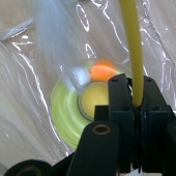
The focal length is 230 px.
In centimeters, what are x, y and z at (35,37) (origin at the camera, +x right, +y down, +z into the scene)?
(-6.8, -6.7, 30.3)

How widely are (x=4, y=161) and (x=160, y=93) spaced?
10.14 inches

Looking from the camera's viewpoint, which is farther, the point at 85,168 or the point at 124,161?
the point at 124,161

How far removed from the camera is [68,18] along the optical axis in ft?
1.001

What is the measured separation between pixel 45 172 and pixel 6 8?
0.291 metres

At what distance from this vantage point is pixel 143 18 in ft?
1.017

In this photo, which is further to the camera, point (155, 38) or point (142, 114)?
point (155, 38)

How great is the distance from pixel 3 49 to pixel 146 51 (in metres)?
0.191

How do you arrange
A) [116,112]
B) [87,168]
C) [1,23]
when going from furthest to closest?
[1,23] > [116,112] > [87,168]

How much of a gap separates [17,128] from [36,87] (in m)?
0.057

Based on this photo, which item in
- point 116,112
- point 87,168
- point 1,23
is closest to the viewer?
point 87,168

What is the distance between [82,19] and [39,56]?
0.076 meters

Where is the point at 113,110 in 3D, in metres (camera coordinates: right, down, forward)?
(0.009, 0.008, 0.081)

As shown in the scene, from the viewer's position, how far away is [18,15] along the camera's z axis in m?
0.303

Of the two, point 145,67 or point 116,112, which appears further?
point 145,67

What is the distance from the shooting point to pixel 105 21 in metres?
0.307

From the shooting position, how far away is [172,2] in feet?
1.027

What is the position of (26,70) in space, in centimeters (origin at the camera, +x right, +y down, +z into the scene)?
(-7.9, -2.3, 30.1)

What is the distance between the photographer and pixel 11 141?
0.296 meters

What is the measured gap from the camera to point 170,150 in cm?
6.7

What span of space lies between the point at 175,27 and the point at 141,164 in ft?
0.917

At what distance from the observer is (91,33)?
306mm

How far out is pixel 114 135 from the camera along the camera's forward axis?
0.226 feet
